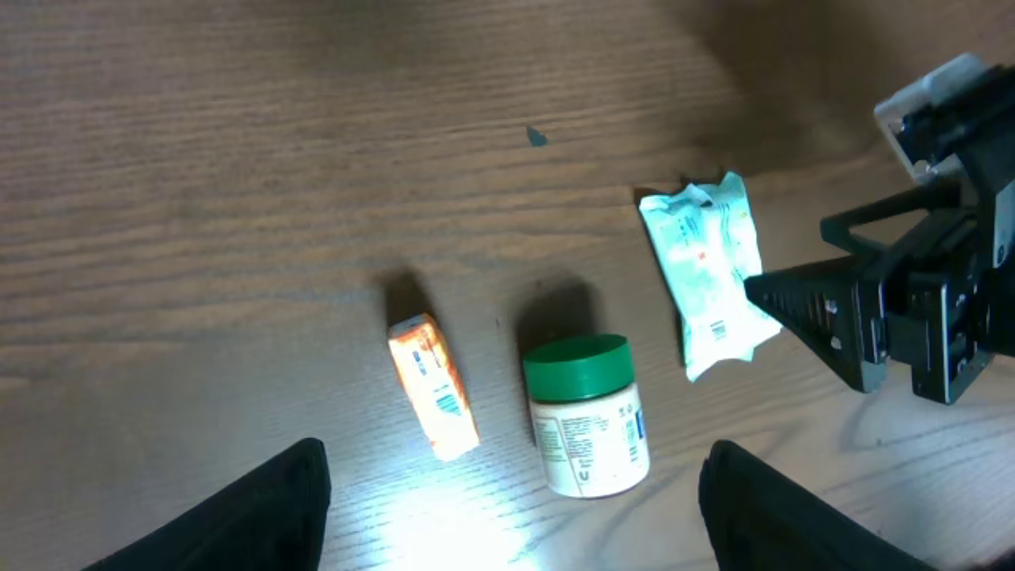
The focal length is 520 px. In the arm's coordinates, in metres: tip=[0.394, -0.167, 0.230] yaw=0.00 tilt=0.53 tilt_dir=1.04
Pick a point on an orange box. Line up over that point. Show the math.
Orange box: pixel (428, 373)
Spot straight below the gripper: (409, 347)
Offset right in the image ≈ 0.010 m
Offset up in the image ≈ -0.014 m
Image right, in the arm's axes = (cos(yaw), sin(yaw)) = (cos(0.00), sin(0.00)) = (1.000, 0.000)
Image up, in the arm's axes = (-sin(yaw), cos(yaw)) = (0.000, 1.000)
Move = offset right * image right + offset up * image up = 0.010 * (1.000, 0.000) + (-0.014) * (0.000, 1.000) = (0.010, -0.014) m
Goal = tip + move = (0.394, -0.167) + (0.010, -0.014) = (0.404, -0.181) m
Distance to move = sqrt(0.010^2 + (-0.014)^2) = 0.017 m
Lined up to begin with (within 0.02 m)? 0.017 < 0.02, so yes
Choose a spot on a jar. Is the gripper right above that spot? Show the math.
Jar: pixel (579, 370)
Spot straight below the gripper: (409, 347)
Offset right in the image ≈ 0.093 m
Offset up in the image ≈ -0.014 m
Image right, in the arm's axes = (cos(yaw), sin(yaw)) = (cos(0.00), sin(0.00)) = (1.000, 0.000)
Image up, in the arm's axes = (-sin(yaw), cos(yaw)) = (0.000, 1.000)
Move = offset right * image right + offset up * image up = 0.093 * (1.000, 0.000) + (-0.014) * (0.000, 1.000) = (0.093, -0.014) m
Goal = tip + move = (0.394, -0.167) + (0.093, -0.014) = (0.487, -0.181) m
Distance to move = sqrt(0.093^2 + (-0.014)^2) = 0.094 m
Lined up (within 0.02 m)? 0.094 >= 0.02, so no
